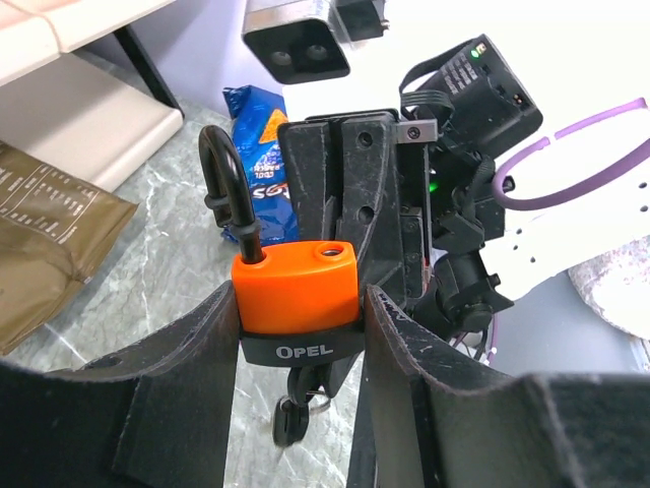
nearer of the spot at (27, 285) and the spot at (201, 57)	spot at (27, 285)
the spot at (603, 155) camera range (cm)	28.9
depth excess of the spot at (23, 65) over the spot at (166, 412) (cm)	18.5
